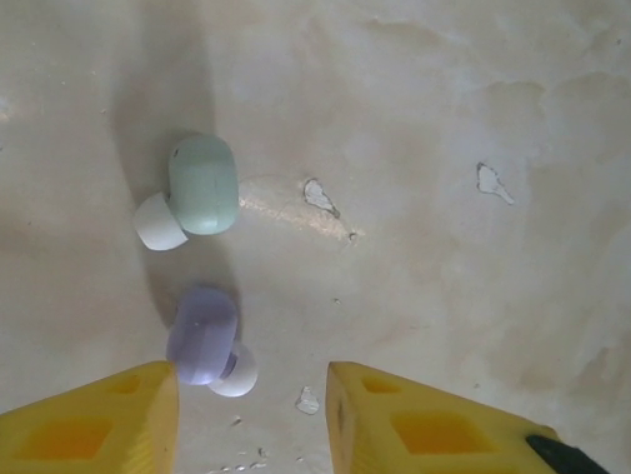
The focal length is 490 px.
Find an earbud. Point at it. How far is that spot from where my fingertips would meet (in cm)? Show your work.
Where the fingertips would meet: at (253, 386), depth ≈ 9.3 cm
Earbud: at (201, 206), depth ≈ 10.1 cm
Ahead = object depth - fingertip depth = 10.1 - 9.3 = 0.8 cm
Right of the fingertips ≈ -1.1 cm
Down from the fingertips ≈ -3.4 cm
Total distance = √(ahead² + right² + down²) = √(0.8² + (-1.1)² + (-3.4)²) = 3.7 cm
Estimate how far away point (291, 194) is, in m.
0.121
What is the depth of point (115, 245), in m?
0.111
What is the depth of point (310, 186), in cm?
12.2
